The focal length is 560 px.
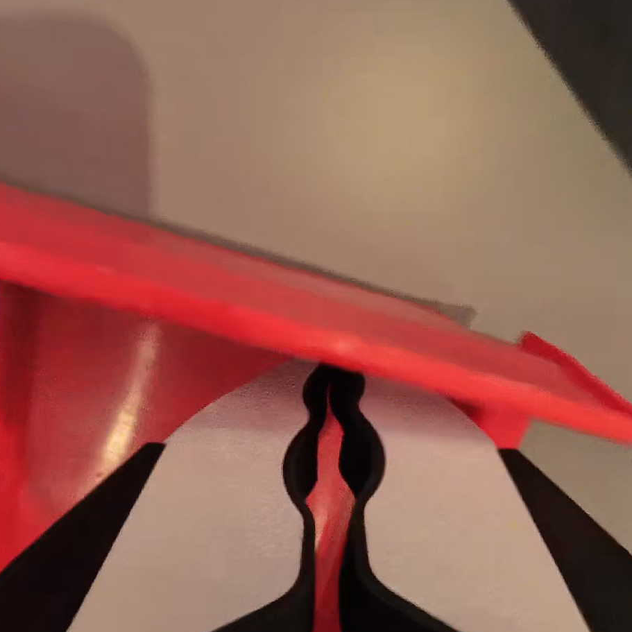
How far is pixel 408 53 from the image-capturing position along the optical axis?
0.543ft

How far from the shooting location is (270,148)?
0.559 feet

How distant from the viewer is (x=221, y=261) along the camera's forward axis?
0.366ft

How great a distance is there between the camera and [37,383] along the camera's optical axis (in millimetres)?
185

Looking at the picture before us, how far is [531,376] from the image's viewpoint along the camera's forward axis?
0.098 metres

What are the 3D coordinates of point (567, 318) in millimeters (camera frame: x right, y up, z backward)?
(89, -2, -194)

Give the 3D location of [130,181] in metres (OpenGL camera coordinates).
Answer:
(-0.053, 0.037, -0.170)

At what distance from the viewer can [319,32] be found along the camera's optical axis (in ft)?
0.533

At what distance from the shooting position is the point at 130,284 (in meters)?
0.075

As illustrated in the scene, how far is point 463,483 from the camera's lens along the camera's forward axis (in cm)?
8.4

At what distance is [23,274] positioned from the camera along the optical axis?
0.073 metres
